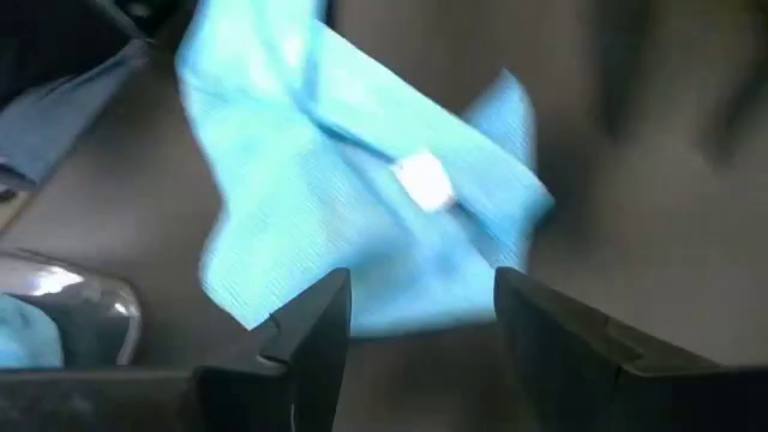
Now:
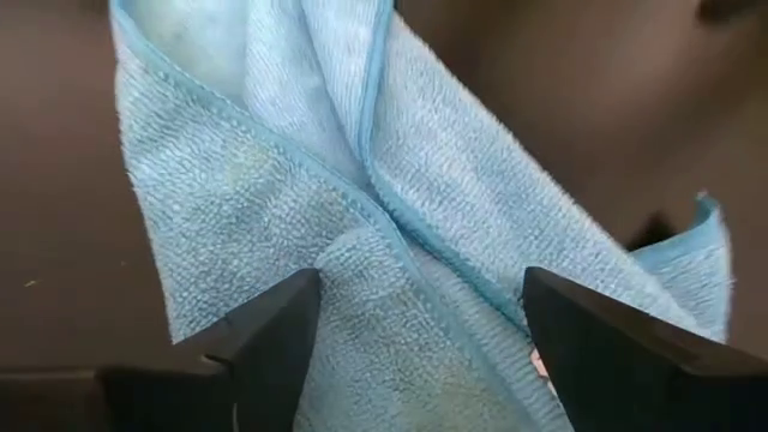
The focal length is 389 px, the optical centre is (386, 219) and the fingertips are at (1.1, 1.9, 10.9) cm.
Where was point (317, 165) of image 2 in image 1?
[280, 114]
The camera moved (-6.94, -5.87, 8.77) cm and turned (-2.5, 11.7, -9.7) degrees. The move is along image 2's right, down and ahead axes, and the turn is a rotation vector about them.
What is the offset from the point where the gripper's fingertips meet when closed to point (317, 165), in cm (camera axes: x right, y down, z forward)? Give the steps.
Same point in image 1: (280, 114)
Lens distortion: small
Without the rotation = (280, 114) rotated by (2.5, -11.7, 9.7) degrees = (210, 62)
Parallax in x = 210 - 317 = -107 px
Pixels from centre = 210 - 386 = -176 px
Depth = (focal length * move right - pixels from centre * move ahead) / parallax = (389 * (-6.94) - (-176) * 8.77) / (-107) = (-2699.66 - (-1543.52)) / (-107) = -1156.14 / (-107) = 10.8 cm
Right of the camera = (x - centre x) * depth / focal length = (317 - 386) * 10.8 / 389 = -1.9 cm
Down from the camera = (y - centre y) * depth / focal length = (165 - 219) * 10.8 / 389 = -1.5 cm
From the fingertips = (right, down, depth) - fingertips = (-1.9, -1.5, 10.8) - (1.1, 1.9, 10.9) = (-3.0, -3.4, -0.1) cm
Between the fingers? no
